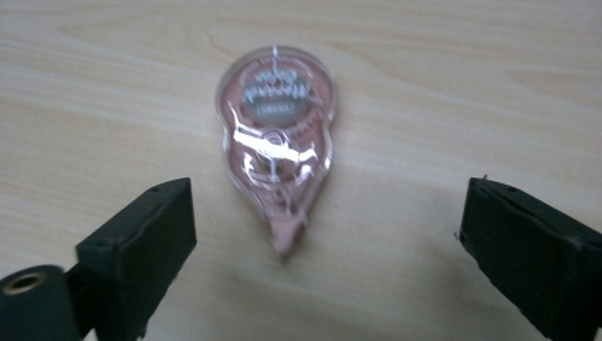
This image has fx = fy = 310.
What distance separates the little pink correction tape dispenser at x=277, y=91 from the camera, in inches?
Roughly 4.9 inches from the viewpoint.
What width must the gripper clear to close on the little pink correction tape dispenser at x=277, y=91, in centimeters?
About 4.2 centimeters.
